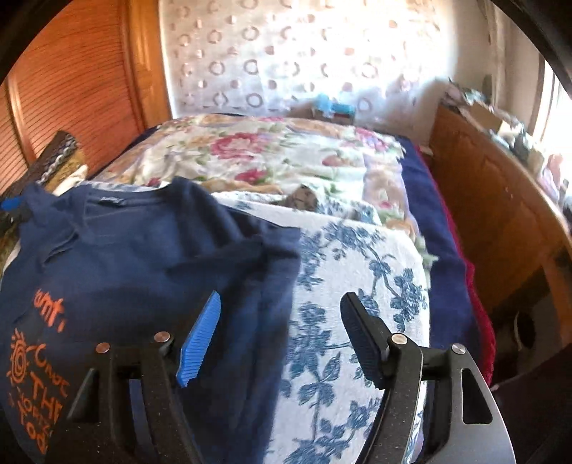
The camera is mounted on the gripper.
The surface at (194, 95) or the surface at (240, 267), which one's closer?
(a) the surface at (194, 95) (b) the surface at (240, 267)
b
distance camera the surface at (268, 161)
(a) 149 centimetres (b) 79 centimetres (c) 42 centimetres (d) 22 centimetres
b
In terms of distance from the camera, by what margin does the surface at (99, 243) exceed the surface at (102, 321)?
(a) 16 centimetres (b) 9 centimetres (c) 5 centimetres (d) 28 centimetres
c
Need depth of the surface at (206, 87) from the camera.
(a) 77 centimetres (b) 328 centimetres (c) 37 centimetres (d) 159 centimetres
d
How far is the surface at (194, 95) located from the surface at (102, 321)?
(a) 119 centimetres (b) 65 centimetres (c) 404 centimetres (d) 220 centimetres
d
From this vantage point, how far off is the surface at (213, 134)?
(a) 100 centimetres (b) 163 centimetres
a
